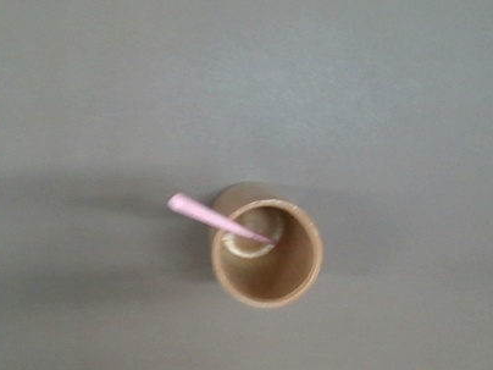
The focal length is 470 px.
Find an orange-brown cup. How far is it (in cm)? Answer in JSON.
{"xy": [266, 276], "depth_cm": 42.9}
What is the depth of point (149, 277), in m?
0.478
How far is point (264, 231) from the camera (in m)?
0.463
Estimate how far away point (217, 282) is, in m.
0.485
